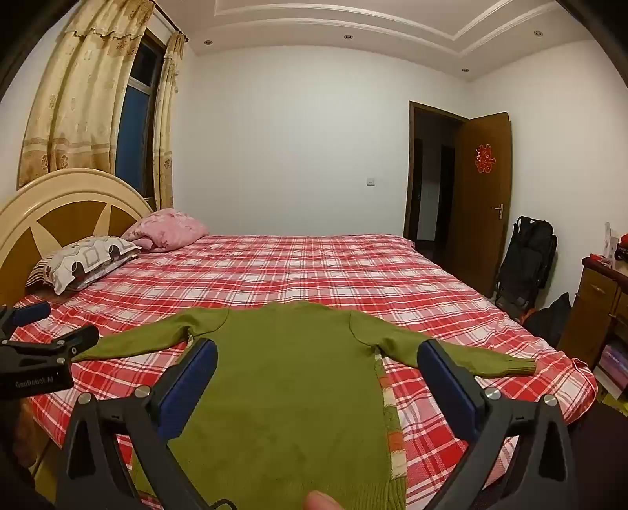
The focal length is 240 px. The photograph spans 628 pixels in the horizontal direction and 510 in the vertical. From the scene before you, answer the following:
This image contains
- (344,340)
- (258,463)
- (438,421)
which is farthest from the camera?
(344,340)

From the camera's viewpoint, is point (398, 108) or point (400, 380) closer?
point (400, 380)

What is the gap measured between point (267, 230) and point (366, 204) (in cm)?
105.8

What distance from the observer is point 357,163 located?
226.6cm

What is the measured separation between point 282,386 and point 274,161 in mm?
2180

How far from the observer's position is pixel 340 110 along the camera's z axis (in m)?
2.04

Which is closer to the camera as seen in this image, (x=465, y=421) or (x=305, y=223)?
(x=465, y=421)

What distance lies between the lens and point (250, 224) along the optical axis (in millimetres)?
2291

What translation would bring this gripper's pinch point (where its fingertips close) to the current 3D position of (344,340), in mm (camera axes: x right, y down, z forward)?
(58, 116, 374)

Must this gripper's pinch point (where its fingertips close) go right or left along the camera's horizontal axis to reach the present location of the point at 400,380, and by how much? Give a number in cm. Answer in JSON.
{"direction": "right", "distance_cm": 15.0}

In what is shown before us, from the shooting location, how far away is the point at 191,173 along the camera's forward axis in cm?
197.4

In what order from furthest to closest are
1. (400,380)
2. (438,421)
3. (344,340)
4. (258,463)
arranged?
(344,340)
(400,380)
(438,421)
(258,463)

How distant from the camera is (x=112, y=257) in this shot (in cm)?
81.7

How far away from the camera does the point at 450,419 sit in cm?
7.1

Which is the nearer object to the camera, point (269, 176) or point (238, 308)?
point (238, 308)

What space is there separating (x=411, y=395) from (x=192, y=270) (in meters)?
0.90

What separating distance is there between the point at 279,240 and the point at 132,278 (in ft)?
2.94

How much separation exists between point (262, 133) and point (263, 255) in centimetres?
154.7

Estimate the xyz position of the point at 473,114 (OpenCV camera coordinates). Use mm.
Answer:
(1921, -1901, 2015)

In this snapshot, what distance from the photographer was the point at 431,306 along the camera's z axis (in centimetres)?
67.3

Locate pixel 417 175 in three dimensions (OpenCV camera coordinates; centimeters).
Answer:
(174.1, -165.1, 370.8)

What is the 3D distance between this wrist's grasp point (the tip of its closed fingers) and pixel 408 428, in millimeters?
278

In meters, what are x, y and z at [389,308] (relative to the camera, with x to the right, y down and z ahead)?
(0.212, 0.111, 0.674)

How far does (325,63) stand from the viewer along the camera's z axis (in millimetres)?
1821

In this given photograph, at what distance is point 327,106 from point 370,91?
524 mm

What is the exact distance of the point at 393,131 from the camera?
2173mm

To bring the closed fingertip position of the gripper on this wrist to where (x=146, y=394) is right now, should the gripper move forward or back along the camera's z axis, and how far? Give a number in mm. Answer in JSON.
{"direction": "back", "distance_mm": 67}
